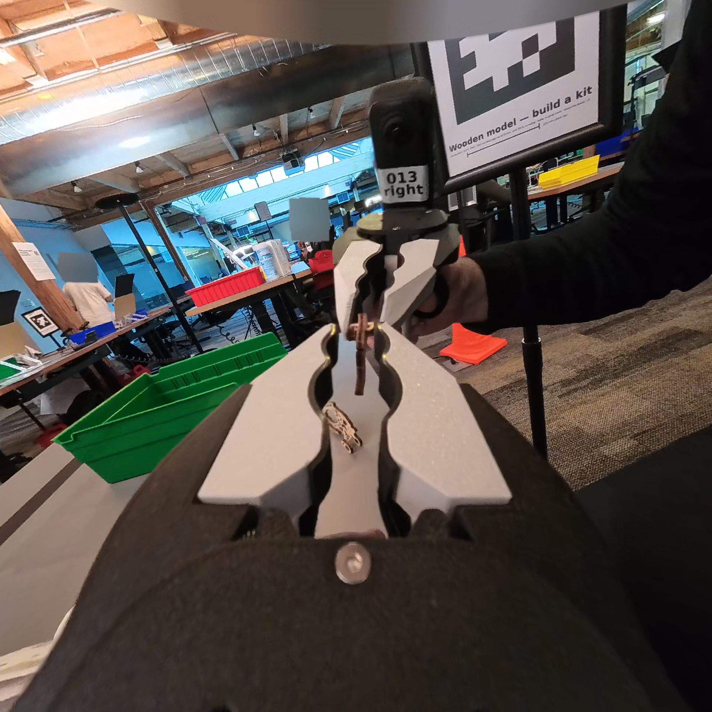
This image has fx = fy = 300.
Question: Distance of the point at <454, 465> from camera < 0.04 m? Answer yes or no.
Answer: no

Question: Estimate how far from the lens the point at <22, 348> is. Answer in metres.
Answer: 2.2 m

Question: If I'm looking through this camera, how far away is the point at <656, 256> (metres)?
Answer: 0.3 m

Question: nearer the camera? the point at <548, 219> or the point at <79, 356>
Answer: the point at <79, 356>

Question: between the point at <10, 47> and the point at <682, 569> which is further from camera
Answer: the point at <10, 47>

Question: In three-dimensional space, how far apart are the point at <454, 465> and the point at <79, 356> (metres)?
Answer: 3.2 m

